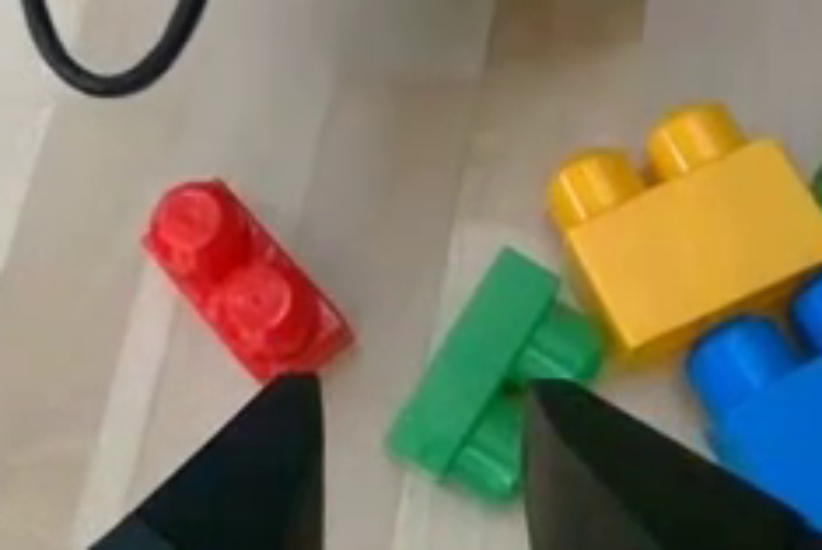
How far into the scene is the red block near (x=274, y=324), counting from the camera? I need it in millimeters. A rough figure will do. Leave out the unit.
311
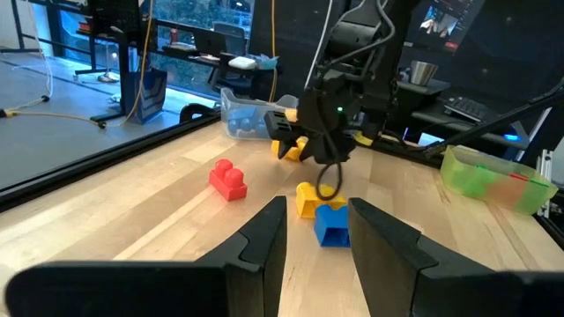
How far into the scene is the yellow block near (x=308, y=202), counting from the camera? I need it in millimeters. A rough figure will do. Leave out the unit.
407
